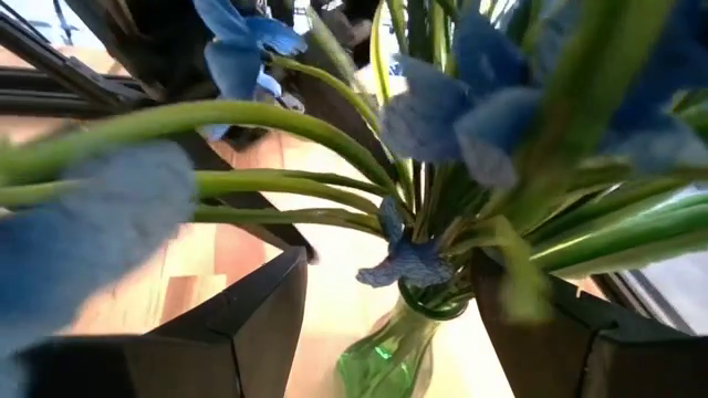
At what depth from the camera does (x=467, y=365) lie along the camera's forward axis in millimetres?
277

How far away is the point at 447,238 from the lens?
0.360ft

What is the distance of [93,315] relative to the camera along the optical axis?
0.249 meters

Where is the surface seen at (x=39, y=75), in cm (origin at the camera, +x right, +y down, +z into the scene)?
(-35.8, -13.8, 39.6)

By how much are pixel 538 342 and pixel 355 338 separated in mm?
219

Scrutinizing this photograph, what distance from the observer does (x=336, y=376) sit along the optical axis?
0.251 metres

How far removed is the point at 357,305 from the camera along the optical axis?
29.5cm

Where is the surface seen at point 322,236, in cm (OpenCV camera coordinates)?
(-3.6, 3.4, 34.0)

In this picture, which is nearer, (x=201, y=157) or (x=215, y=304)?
(x=215, y=304)

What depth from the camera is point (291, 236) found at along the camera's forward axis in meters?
0.139

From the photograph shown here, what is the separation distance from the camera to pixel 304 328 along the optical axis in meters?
0.273

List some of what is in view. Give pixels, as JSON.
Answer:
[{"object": "green vase", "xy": [404, 331]}]

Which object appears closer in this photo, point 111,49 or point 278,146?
point 111,49

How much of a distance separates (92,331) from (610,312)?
0.296m

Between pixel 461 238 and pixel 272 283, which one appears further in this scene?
pixel 461 238

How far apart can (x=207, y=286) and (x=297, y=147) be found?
0.202m

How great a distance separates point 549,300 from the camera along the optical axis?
0.071 m

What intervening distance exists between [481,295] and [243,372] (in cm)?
6.5
